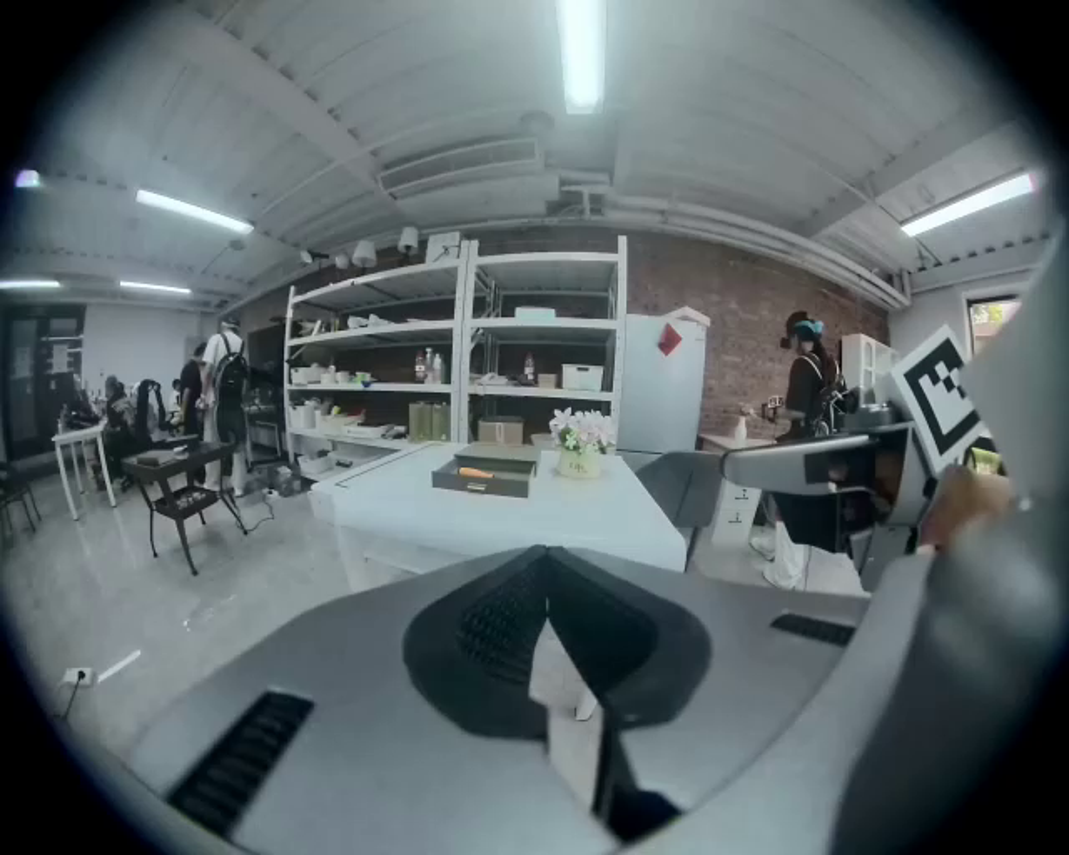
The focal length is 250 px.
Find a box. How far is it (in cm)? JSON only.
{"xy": [503, 428], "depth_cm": 158.2}
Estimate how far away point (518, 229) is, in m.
1.973
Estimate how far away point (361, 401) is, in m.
2.410
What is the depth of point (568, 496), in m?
0.567
